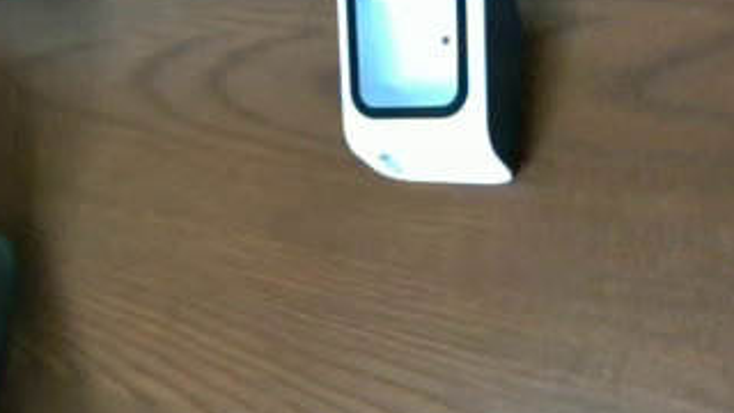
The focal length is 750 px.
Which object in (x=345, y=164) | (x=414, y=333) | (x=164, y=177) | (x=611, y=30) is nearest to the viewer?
(x=611, y=30)

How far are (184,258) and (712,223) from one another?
0.367m

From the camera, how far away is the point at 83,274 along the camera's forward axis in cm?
62.4

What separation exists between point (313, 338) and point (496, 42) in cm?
22.3

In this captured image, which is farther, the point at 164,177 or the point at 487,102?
the point at 164,177

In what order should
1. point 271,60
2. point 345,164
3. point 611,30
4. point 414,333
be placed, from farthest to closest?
point 271,60
point 345,164
point 414,333
point 611,30

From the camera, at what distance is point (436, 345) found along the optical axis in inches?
17.29

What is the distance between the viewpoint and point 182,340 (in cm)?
55.0

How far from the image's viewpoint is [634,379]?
37.7 centimetres

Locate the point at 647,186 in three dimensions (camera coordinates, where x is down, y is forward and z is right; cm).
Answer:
(-1.0, 39.1, 14.8)

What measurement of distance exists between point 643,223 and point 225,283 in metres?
0.291

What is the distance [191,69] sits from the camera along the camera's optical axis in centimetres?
59.7

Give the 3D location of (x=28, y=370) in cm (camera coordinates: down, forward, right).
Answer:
(14.2, 64.1, -29.3)

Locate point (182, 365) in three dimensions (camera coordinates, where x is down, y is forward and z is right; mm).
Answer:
(117, 545, -136)

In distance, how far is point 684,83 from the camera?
1.281 feet

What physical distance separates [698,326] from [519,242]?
10.4cm

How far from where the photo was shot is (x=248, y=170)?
545 mm

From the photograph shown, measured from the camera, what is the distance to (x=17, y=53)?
29.16 inches

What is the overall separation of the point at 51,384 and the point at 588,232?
18.16 inches

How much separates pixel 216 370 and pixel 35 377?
8.21 inches

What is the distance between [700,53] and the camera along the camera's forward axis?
1.276 feet

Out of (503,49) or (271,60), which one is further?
(271,60)

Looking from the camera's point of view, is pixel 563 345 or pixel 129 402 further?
pixel 129 402
